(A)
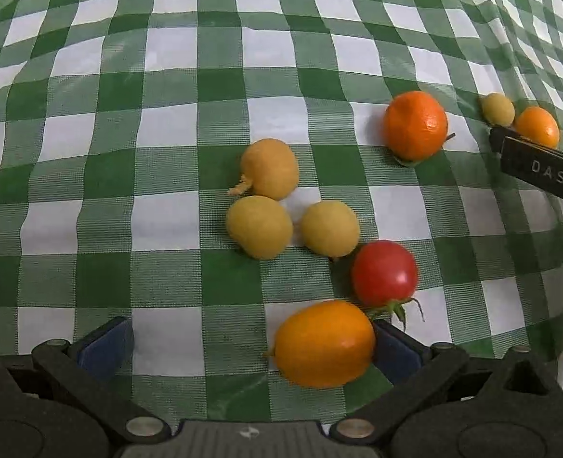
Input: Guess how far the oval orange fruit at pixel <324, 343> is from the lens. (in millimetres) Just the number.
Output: 127
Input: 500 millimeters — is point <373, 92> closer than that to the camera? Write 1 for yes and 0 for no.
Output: 1
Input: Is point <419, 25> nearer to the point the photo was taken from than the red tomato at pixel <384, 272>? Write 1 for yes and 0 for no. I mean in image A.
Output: 0
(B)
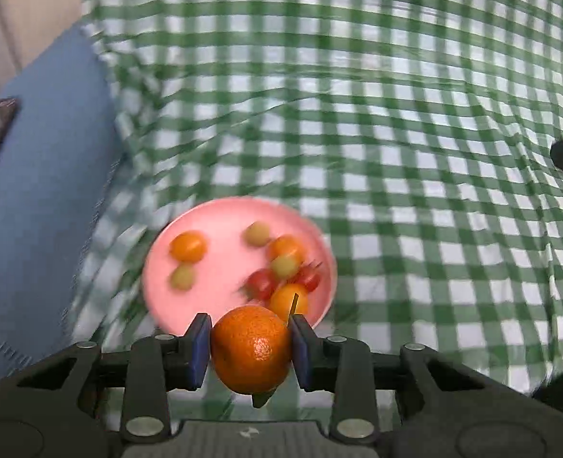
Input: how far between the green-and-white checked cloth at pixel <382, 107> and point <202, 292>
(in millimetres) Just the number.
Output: 458
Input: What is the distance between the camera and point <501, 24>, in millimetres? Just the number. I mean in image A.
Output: 256
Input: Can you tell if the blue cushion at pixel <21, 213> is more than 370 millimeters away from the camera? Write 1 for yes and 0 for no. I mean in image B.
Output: 0
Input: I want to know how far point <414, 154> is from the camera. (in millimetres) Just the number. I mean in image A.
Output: 182
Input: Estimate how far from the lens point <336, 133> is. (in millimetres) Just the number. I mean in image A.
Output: 192
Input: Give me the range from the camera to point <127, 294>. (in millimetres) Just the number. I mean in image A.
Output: 144
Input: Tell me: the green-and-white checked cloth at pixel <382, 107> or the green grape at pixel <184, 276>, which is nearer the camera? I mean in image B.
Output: green grape
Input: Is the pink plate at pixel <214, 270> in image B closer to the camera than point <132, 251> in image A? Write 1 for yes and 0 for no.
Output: 0
